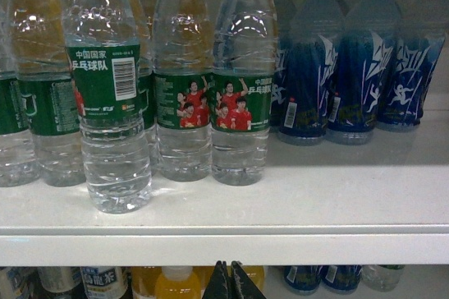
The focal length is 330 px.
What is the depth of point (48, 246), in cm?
29.3
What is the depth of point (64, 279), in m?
0.486
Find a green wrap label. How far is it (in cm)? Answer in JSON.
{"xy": [181, 95], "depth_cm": 32.4}
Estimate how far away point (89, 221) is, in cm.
30.5
